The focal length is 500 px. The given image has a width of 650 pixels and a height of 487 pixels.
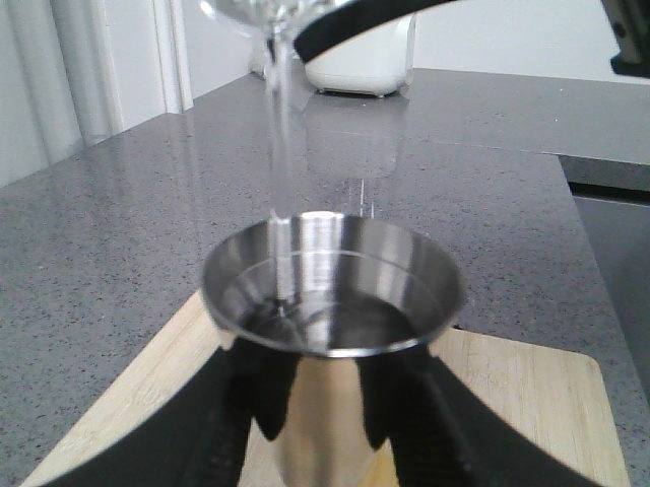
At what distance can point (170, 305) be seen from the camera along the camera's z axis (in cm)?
38.5

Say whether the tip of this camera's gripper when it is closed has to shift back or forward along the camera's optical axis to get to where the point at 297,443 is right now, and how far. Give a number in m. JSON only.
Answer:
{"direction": "back", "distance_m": 0.024}

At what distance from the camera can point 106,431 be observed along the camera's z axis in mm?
262

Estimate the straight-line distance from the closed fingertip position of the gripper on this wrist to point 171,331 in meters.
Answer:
0.24

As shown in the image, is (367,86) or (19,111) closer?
(19,111)

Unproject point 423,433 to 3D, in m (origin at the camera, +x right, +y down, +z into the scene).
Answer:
(0.017, 0.037, 0.088)

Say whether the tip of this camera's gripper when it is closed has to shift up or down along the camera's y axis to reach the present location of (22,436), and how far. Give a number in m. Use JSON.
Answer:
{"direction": "down", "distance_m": 0.084}

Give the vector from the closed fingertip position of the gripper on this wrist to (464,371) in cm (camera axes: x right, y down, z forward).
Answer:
(8.6, 5.9, 19.6)

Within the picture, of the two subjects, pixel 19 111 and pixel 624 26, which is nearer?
pixel 624 26

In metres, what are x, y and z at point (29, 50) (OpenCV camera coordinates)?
(-0.340, -0.199, 0.582)

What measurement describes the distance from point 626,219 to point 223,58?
2.566ft

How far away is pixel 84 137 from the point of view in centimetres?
69.9

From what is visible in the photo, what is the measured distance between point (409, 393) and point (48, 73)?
0.66 metres

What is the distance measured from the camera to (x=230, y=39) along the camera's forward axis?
1045 mm

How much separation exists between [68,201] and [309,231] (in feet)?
1.67

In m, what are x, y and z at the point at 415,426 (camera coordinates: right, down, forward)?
(0.017, 0.038, 0.093)

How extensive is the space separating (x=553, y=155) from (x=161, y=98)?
2.043ft

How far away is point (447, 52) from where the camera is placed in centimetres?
127.6

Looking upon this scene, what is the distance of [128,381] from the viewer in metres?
0.29

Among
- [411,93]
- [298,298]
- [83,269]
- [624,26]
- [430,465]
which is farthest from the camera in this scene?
[411,93]

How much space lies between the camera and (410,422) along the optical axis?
0.10 metres

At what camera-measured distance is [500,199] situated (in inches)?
23.13

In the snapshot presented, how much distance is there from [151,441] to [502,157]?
71.3cm

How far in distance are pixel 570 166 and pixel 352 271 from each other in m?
0.73

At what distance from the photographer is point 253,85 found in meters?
1.06

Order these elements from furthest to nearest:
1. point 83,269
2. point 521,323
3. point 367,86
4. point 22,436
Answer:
point 367,86
point 83,269
point 521,323
point 22,436

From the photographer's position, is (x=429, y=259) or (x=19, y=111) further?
(x=19, y=111)
